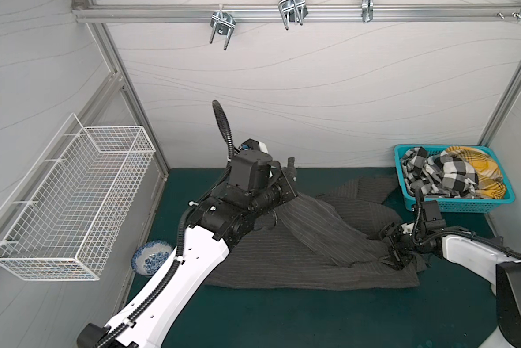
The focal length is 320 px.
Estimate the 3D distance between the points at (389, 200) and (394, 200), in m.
0.016
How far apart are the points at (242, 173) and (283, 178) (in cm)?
12.4
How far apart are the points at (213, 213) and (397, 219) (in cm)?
73.0
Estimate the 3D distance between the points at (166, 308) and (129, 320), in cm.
4.4
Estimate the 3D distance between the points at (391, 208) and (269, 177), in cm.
65.9
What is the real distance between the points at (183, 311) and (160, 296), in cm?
5.1
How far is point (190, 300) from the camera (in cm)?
47.7
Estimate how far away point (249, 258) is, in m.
0.978
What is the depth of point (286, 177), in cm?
64.2
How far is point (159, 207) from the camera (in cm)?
112.8
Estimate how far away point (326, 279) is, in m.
0.933
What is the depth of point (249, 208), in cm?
54.4
